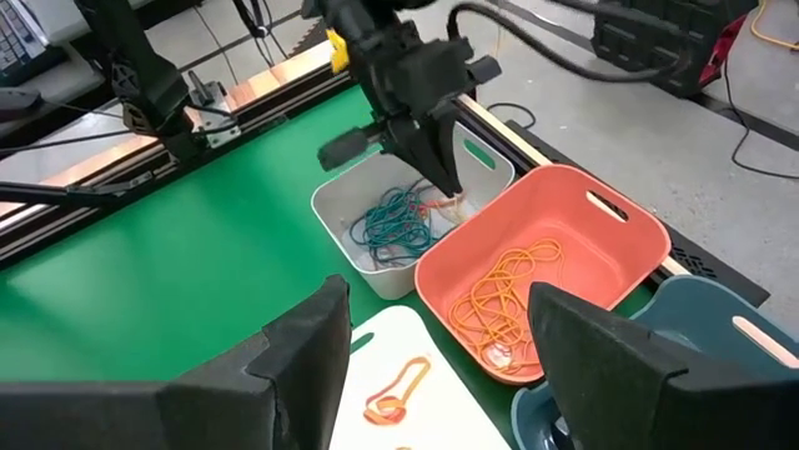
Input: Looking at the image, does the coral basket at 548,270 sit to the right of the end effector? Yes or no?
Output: Yes.
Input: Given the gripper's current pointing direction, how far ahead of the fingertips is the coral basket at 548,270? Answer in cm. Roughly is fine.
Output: 29
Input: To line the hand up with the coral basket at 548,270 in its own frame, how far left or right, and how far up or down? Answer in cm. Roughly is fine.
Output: 14 to the right and 14 down
